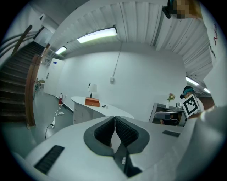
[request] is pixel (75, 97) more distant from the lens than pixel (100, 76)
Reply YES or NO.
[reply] NO
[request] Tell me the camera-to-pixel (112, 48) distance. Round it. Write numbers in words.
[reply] five feet
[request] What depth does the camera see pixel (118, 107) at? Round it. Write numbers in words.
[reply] four feet
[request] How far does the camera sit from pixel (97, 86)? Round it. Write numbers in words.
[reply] four feet
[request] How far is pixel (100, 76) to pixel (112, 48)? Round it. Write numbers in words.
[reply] three feet
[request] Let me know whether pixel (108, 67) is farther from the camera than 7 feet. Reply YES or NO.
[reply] NO
